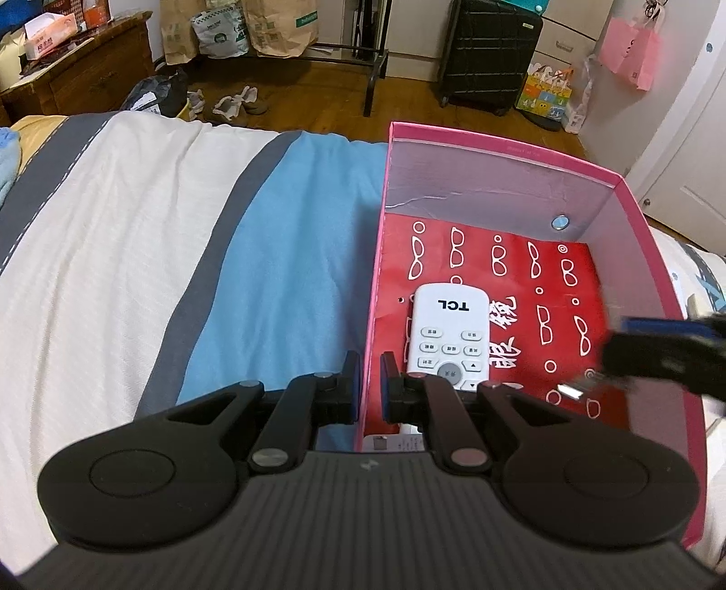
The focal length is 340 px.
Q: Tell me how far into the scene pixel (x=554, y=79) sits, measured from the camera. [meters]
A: That's 1.186 m.
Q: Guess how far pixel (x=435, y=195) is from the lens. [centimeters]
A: It's 26.7 cm away.
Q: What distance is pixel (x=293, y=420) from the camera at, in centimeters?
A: 7.3 cm, roughly.
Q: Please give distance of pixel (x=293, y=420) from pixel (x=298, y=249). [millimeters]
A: 220 mm or so.
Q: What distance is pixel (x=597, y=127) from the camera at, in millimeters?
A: About 1173 mm from the camera.
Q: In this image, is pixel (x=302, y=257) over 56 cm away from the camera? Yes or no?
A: no
